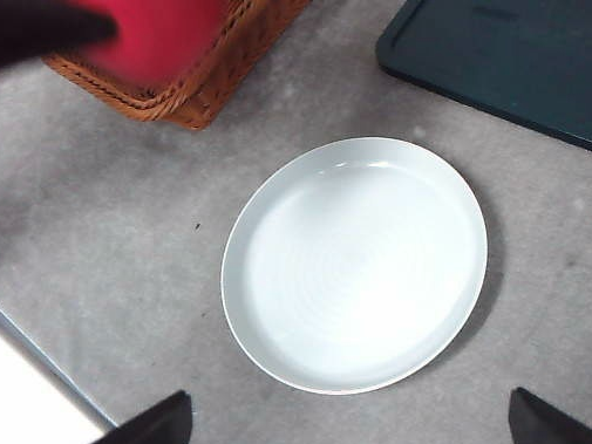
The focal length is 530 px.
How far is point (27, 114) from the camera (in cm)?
54.5
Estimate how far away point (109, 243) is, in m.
0.447
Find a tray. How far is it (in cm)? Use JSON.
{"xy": [577, 72], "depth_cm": 36.9}
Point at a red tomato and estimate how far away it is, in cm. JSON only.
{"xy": [165, 36], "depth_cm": 23.9}
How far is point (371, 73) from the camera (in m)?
0.429
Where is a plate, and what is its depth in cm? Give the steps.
Location: (353, 265)
Edge pixels: (222, 265), (487, 265)
Size in the image = 487 - 222 = 265 px
Physical size ≈ 18.6 cm
Distance from the camera = focal length * physical size / size in the image = 530 * 18.6 / 265 = 37.2 cm
